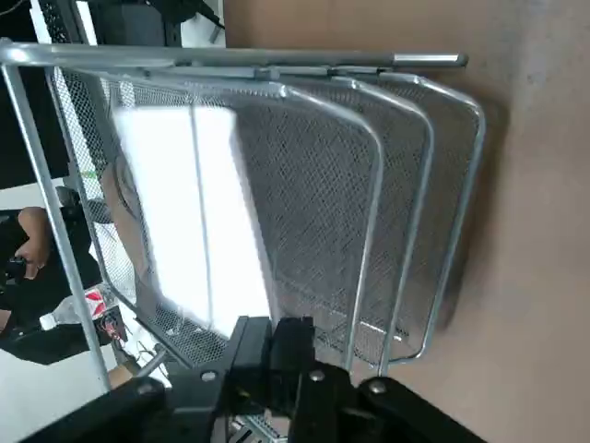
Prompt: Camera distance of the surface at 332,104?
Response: 17.0 cm

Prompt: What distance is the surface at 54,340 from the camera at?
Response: 140.6 cm

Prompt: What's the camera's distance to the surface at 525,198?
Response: 28.2 cm

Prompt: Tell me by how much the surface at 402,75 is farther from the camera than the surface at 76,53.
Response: 6.2 cm

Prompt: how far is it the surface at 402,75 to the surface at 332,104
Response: 10.3 cm

